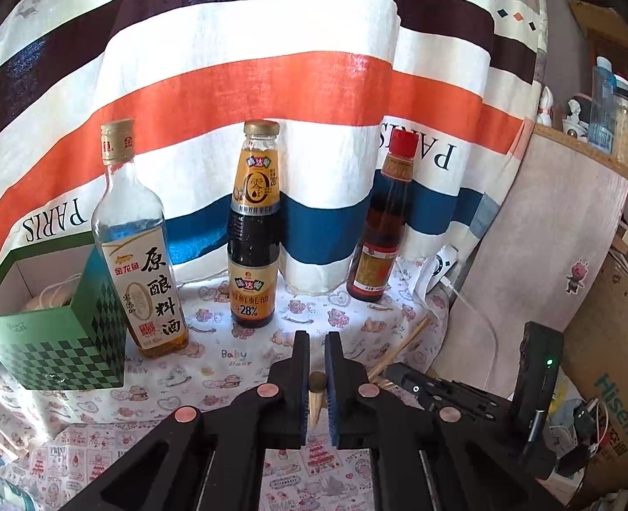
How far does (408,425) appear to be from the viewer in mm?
56

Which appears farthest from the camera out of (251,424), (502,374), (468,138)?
(502,374)

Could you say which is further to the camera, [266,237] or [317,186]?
[266,237]

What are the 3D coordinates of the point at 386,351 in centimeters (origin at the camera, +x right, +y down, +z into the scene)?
(13.2, 17.2, 44.5)

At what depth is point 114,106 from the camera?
6.08 inches

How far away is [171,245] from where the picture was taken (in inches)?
10.52

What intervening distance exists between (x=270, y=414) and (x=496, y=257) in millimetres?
413

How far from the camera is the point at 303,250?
272mm

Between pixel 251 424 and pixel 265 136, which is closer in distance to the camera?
pixel 251 424

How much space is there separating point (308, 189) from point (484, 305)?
1.147 feet

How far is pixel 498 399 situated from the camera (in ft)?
0.599

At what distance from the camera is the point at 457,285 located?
0.430m

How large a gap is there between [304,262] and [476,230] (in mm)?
279

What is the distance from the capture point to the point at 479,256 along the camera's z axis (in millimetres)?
378

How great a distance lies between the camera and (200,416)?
58 millimetres

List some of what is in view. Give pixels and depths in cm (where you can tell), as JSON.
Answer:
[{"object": "crowded shelf", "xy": [616, 165]}, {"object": "baby-bear print tablecloth", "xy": [229, 362], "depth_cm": 29.0}, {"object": "Hisense carton", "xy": [617, 410]}]

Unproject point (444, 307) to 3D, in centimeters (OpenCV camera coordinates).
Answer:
(23.4, 9.1, 42.7)

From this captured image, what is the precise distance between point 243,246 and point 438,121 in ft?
0.891
